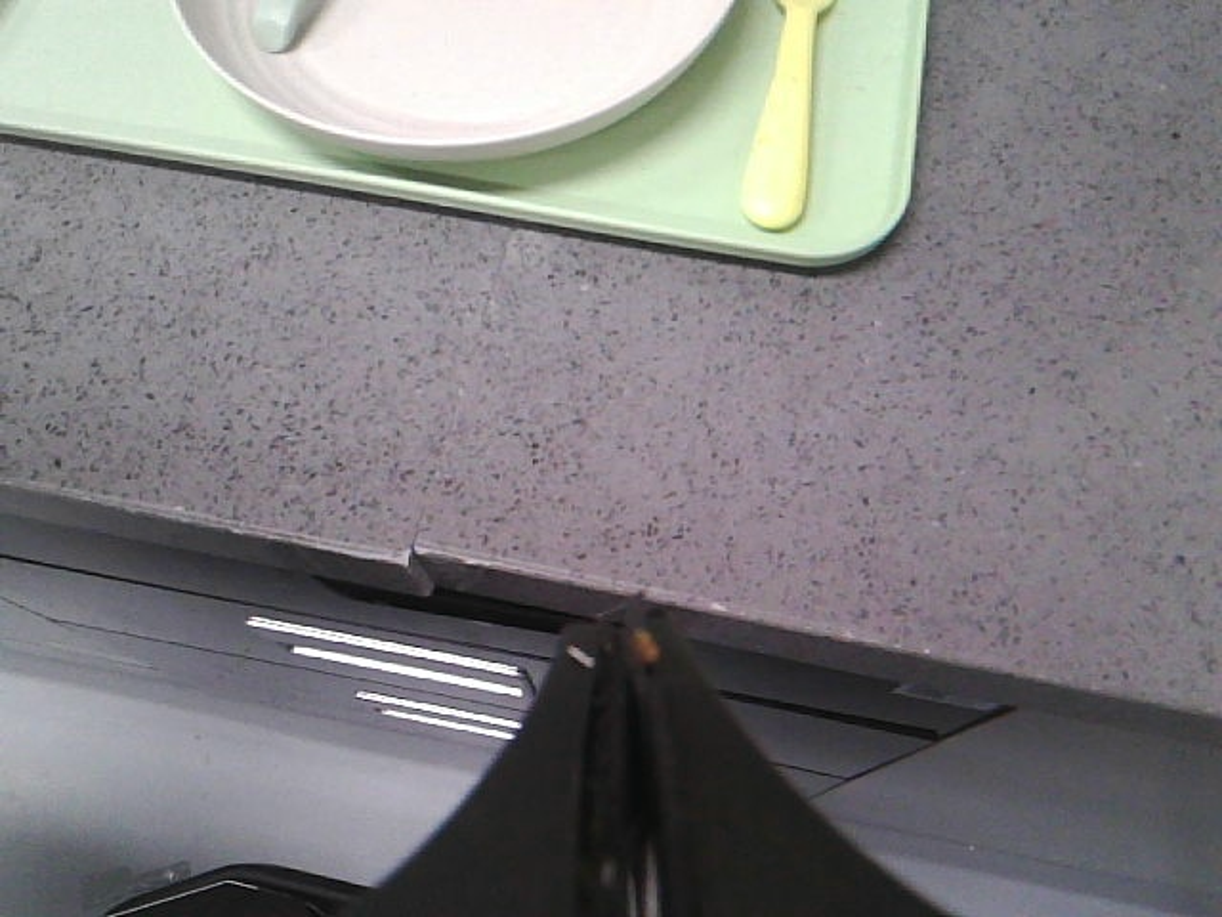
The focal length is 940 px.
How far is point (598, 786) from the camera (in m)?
0.080
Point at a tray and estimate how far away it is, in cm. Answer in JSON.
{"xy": [107, 75], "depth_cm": 37.5}
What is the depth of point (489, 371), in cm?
31.9
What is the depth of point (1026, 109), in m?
0.363
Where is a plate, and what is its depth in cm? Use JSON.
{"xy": [388, 77], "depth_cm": 37.0}
